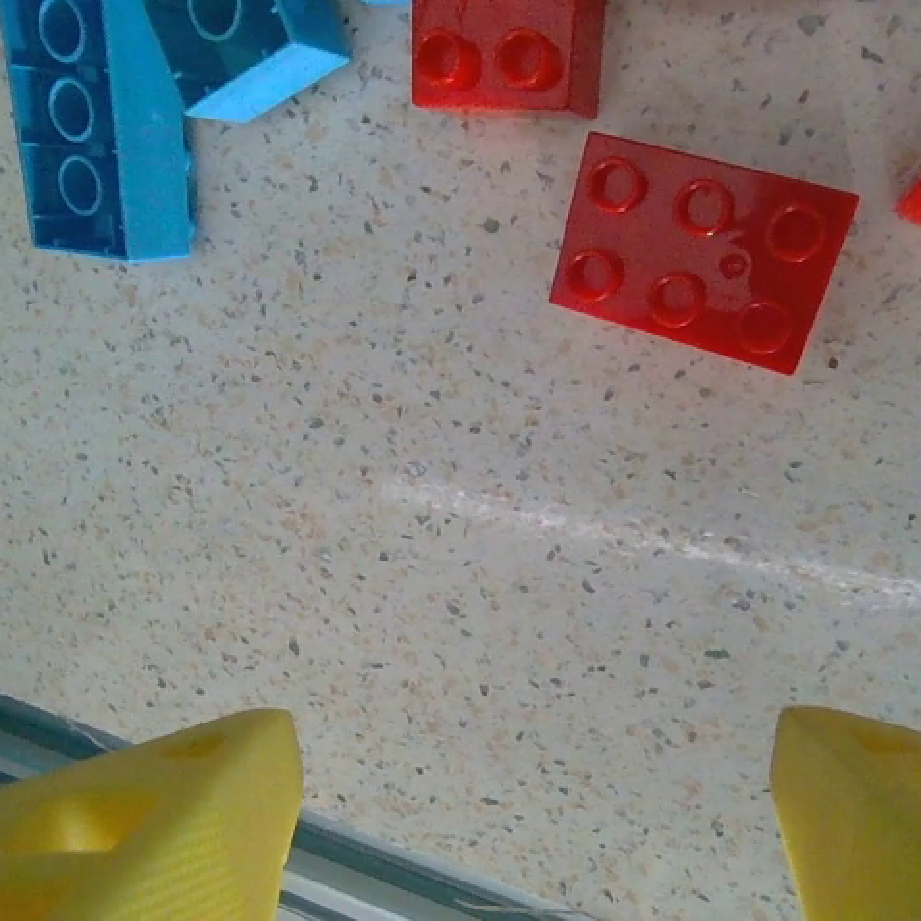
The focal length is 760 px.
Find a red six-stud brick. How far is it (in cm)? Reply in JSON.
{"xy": [704, 253], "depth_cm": 13.1}
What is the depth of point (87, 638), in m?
0.260
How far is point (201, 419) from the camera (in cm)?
21.1
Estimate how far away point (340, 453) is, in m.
0.198
